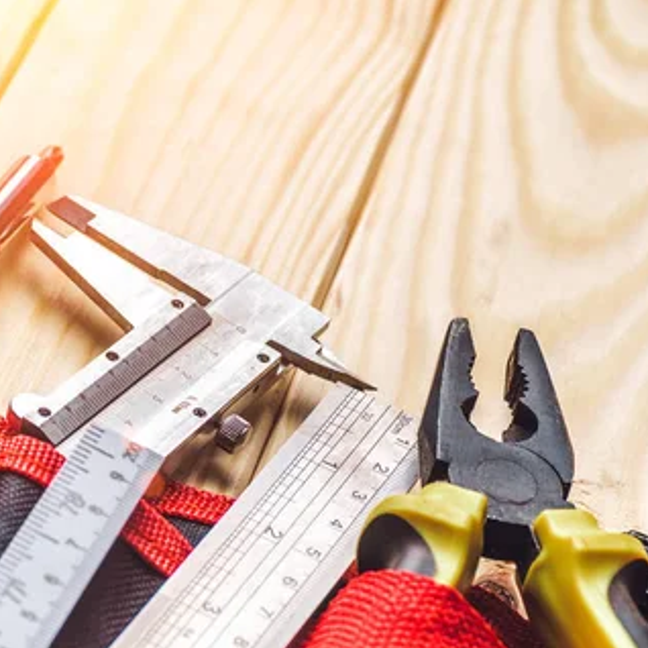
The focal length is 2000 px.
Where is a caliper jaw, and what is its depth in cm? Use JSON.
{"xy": [166, 329], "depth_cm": 46.9}
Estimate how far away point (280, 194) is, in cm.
52.6
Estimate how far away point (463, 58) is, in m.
0.557
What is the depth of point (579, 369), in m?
0.497
